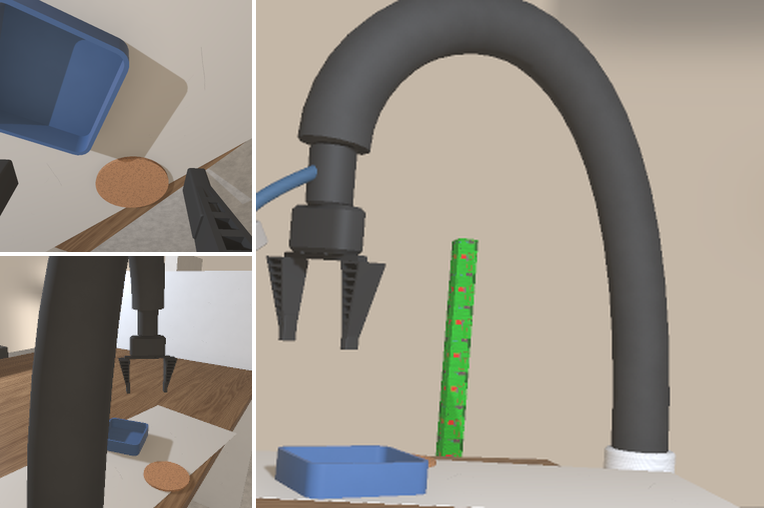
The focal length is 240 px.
**nearer the camera? the surface at <4, 228> or the tray at <45, 74>**
The tray at <45, 74>

**If you stretched a string from the tray at <45, 74> straight to the surface at <33, 206>, how long would it be?**
20.6 cm

**From where the camera is, is the coaster at <132, 182> the more distant one compared to the surface at <75, 154>?**
Yes

**Are the camera and the surface at <99, 48> separated by more than 50 cm?**
No

**Please report the distance between the lens and the surface at <13, 25>.**
19.6 cm

**How much farther from the viewer is the surface at <37, 106> than the surface at <224, 21>?**
4.5 cm

**What's the z-distance of the surface at <33, 206> from the camera?**
33.8 cm

**Judging from the image, how far is the coaster at <132, 182> from the surface at <37, 106>?**
14.8 cm

